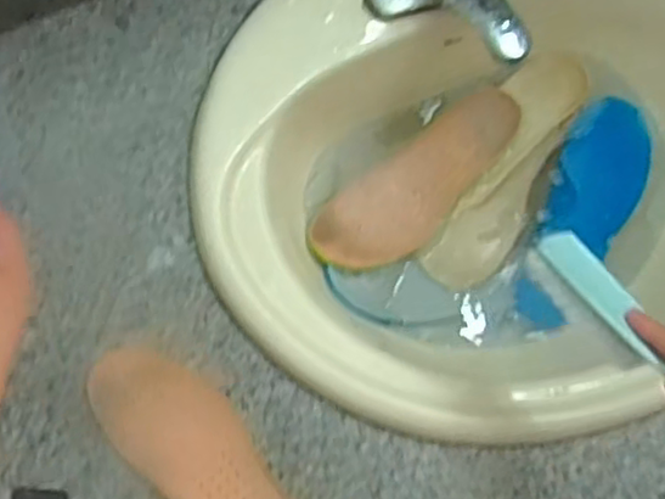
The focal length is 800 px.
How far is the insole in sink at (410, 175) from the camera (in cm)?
73.0
